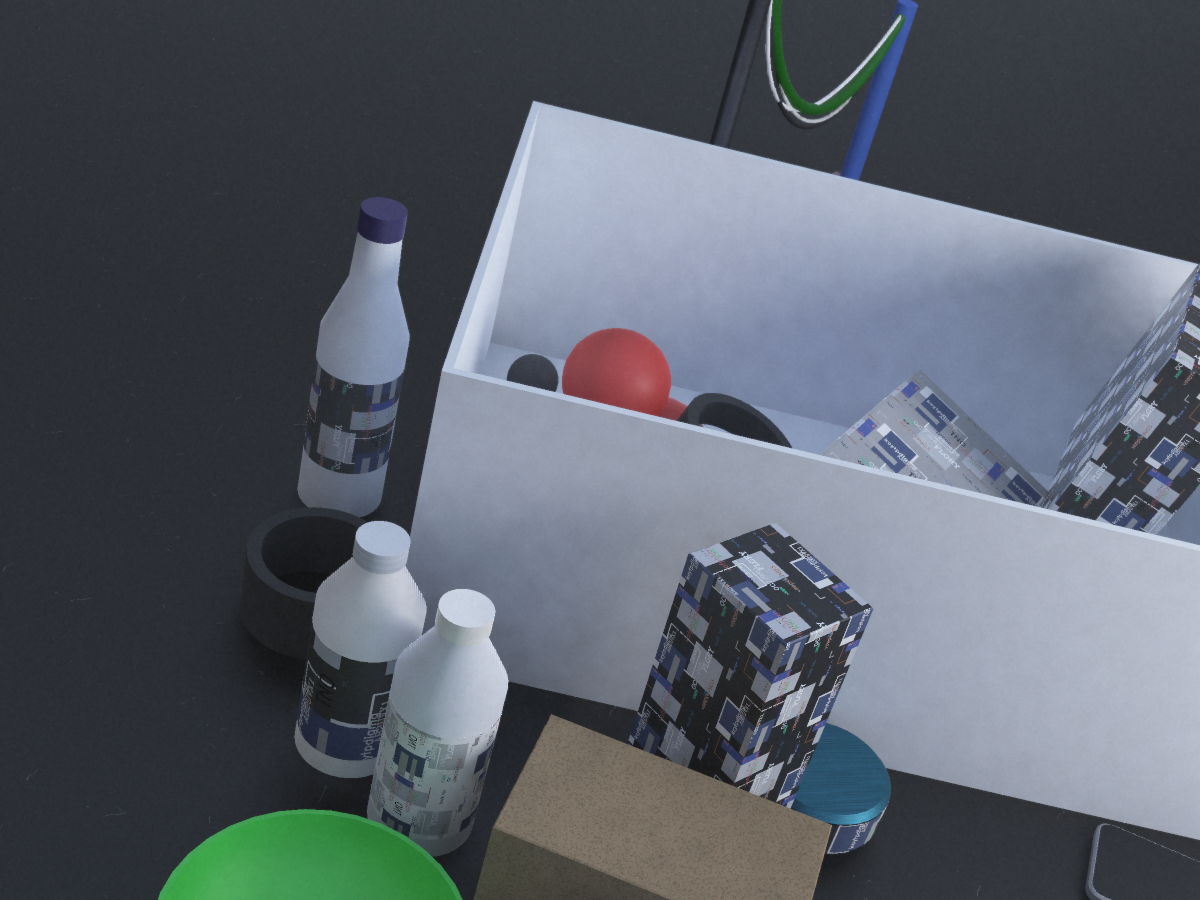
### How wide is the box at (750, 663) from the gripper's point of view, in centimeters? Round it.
10 centimeters

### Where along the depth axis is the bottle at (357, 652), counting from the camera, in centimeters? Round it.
90 centimeters

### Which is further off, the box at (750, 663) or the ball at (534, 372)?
the ball

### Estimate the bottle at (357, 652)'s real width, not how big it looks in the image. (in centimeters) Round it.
5 centimeters

